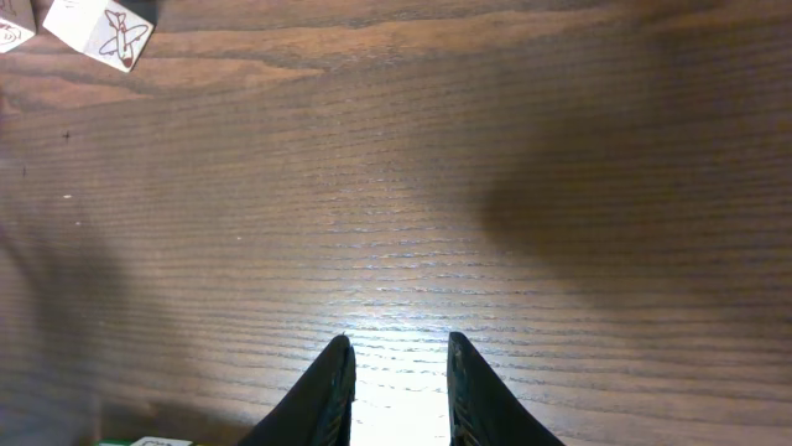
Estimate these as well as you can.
Which way should the camera pan to push the cream cube at x=20, y=29 further from the centre of the view, left or right?
Right.
If the cream cube at x=20, y=29 were removed, would the number of items to the right of the gripper, from the camera's view, go down?
No.
